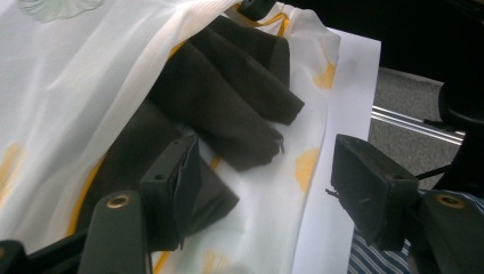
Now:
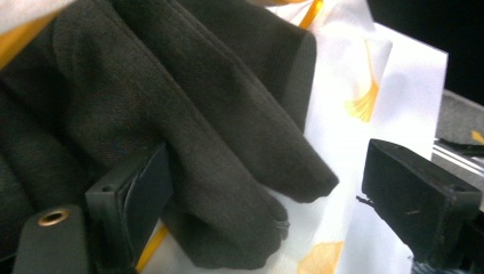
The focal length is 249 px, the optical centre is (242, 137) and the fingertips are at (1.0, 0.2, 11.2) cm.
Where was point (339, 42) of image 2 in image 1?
[304, 42]
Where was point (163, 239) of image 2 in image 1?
[216, 161]
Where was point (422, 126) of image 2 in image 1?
[366, 90]
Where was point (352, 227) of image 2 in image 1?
[324, 138]
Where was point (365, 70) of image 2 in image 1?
[323, 56]
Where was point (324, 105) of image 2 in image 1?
[299, 80]
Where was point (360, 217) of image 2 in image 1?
[328, 131]
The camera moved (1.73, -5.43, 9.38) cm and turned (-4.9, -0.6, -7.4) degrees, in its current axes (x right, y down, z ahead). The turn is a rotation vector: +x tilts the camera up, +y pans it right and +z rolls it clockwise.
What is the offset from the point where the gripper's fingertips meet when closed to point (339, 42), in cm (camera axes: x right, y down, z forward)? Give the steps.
Same point in image 1: (304, 42)
Lens distortion: small
Without the rotation = (304, 42) rotated by (4.9, 0.6, 7.4) degrees = (323, 26)
Disparity in x = 323 - 339 = -16 px
Pixels from centre = 323 - 242 = 81 px
Depth = (focal length × move right - pixels from centre × move ahead) / disparity = (249 × 1.73 - 81 × 9.38) / (-16) = (430.77 - 759.78) / (-16) = -329.01 / (-16) = 20.6 cm
Right of the camera = (x - centre x) × depth / focal length = (339 - 242) × 20.6 / 249 = 8.0 cm
Down from the camera = (y - centre y) × depth / focal length = (42 - 137) × 20.6 / 249 = -7.9 cm
Offset = (right, down, depth) - fingertips = (8.0, -7.9, 20.6) - (1.0, 0.2, 11.2) = (7.0, -8.1, 9.4) cm
If I closed now, would that point be between the fingertips? no
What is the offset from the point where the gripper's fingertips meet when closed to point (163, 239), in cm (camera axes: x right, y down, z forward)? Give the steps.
Same point in image 1: (216, 161)
Lens distortion: small
Without the rotation = (216, 161) rotated by (4.9, 0.6, 7.4) degrees = (217, 136)
Disparity in y = 136 - 239 = -103 px
Pixels from centre = 136 - 137 = -1 px
Depth = (focal length × move down - pixels from centre × move ahead) / disparity = (249 × (-5.43) - (-1) × 9.38) / (-103) = (-1352.07 - (-9.38)) / (-103) = -1342.69 / (-103) = 13.0 cm
Right of the camera = (x - centre x) × depth / focal length = (163 - 242) × 13.0 / 249 = -4.1 cm
Down from the camera = (y - centre y) × depth / focal length = (239 - 137) × 13.0 / 249 = 5.3 cm
Offset = (right, down, depth) - fingertips = (-4.1, 5.3, 13.0) - (1.0, 0.2, 11.2) = (-5.1, 5.1, 1.8) cm
If I closed now, would that point be between the fingertips? no
